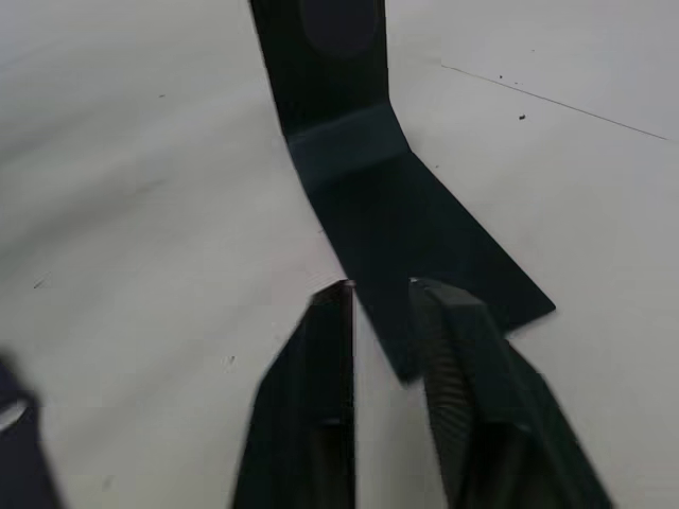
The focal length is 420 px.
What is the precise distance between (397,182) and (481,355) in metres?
0.12

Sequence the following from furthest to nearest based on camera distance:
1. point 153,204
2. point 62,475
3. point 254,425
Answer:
point 153,204, point 62,475, point 254,425

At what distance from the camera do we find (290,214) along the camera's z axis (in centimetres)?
17.6

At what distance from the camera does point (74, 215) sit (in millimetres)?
189

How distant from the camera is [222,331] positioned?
13.9 cm

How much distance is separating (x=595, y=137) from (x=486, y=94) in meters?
0.06

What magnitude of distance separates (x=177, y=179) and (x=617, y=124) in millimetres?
203

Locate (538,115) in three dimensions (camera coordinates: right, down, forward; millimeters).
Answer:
(93, -64, 198)

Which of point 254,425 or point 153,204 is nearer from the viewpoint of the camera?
point 254,425

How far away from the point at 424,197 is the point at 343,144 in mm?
44

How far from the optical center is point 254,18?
14.6 centimetres

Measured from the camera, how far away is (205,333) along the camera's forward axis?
0.458ft

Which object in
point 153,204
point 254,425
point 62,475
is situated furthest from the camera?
point 153,204

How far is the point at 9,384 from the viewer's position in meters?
0.14

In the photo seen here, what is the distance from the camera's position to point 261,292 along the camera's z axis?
5.88 inches

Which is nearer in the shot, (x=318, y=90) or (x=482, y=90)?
(x=318, y=90)

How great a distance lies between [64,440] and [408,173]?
0.508ft

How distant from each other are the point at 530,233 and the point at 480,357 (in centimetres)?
10.3

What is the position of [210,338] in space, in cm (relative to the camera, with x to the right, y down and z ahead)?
(-4.3, 3.0, 13.8)

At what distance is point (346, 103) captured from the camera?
179mm

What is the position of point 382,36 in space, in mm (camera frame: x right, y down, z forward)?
(16, -84, 165)

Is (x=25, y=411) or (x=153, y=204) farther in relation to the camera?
(x=153, y=204)

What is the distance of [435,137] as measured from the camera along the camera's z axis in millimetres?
198
